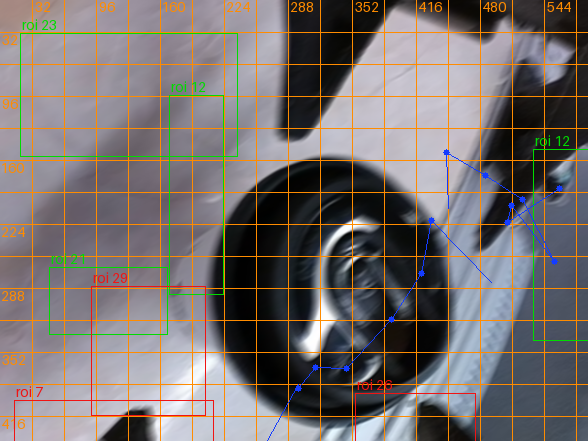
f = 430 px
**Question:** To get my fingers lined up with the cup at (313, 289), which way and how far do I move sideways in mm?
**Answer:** 9 millimeters right

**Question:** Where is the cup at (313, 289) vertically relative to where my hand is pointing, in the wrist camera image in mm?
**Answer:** 17 millimeters up

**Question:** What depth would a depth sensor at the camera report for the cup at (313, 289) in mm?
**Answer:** 119 millimeters

